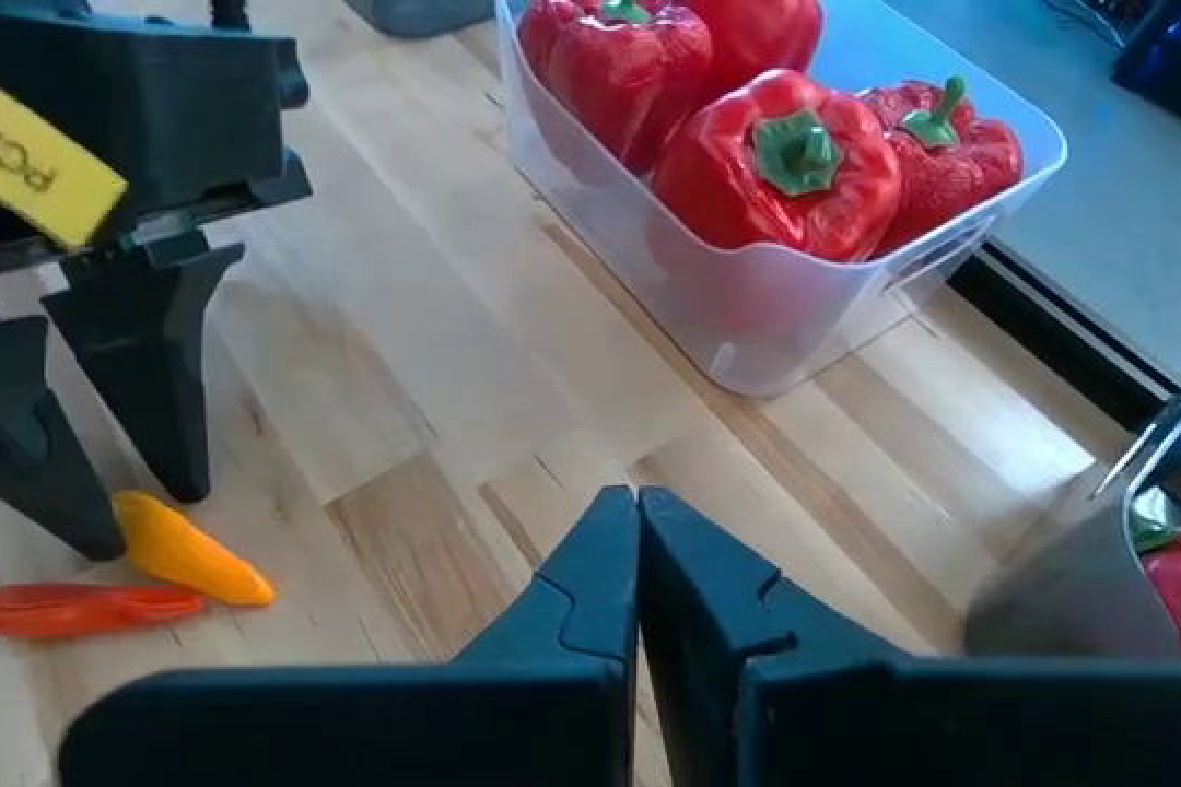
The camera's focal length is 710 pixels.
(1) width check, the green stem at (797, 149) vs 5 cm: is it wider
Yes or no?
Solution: no
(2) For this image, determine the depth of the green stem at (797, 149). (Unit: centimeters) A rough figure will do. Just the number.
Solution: 22
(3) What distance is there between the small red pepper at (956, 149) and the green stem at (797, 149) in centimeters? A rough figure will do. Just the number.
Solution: 7
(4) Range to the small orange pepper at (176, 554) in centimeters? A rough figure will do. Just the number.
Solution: 20
